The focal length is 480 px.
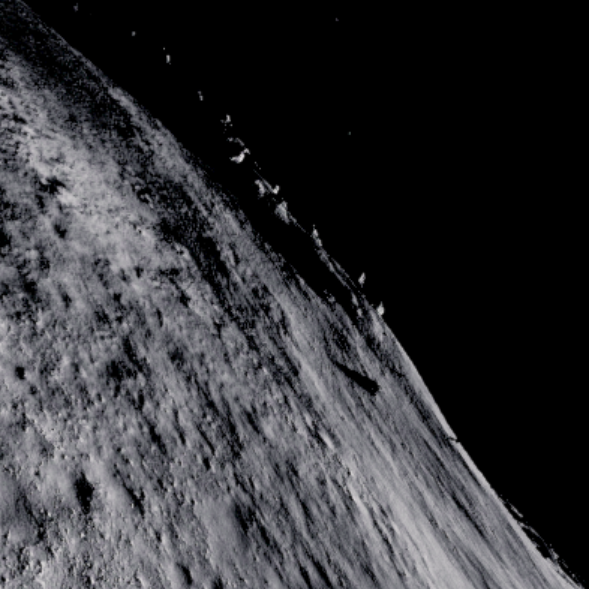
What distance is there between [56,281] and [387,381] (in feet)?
160

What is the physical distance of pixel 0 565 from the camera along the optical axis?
4360 mm

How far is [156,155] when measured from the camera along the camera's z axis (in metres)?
39.6

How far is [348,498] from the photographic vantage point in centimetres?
1731

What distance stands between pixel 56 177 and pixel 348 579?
55.3 ft

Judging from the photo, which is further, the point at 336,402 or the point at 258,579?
the point at 336,402

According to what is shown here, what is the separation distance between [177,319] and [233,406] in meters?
4.19

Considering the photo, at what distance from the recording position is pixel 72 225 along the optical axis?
15480 millimetres

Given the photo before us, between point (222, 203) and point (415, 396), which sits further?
point (415, 396)

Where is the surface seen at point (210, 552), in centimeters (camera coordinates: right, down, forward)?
(-143, 440, 767)

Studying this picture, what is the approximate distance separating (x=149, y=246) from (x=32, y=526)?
17696 millimetres

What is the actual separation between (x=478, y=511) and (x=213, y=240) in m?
37.0

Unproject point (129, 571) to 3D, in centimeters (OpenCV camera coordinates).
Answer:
(-216, 364, 578)

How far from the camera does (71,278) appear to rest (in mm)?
12124

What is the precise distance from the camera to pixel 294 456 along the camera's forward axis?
1584cm

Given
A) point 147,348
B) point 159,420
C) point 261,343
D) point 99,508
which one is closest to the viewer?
point 99,508

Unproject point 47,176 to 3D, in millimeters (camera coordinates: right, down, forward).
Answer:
(-9061, -4275, 17153)

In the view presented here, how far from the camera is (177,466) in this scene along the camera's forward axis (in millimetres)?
9014

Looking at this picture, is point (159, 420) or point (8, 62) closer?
point (159, 420)

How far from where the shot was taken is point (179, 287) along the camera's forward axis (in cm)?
2068

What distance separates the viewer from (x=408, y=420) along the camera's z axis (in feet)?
163

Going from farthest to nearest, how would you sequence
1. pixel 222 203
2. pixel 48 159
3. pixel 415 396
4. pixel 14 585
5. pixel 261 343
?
pixel 415 396
pixel 222 203
pixel 261 343
pixel 48 159
pixel 14 585

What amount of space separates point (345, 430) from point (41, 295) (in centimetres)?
2033
